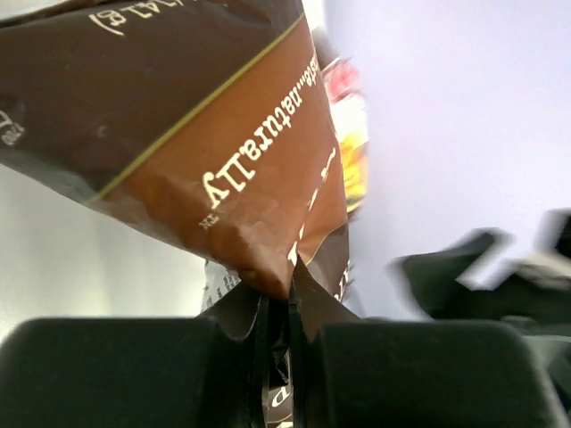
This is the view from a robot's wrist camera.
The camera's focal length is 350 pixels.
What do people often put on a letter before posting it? A postage stamp
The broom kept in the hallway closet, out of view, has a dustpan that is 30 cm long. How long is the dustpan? The dustpan is 30 cm long.
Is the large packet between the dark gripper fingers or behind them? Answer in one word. Between
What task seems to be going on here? Picking up a packet
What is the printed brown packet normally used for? It is normally used to hold and protect a product, such as food, until someone opens it.
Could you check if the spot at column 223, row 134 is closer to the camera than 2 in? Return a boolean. False
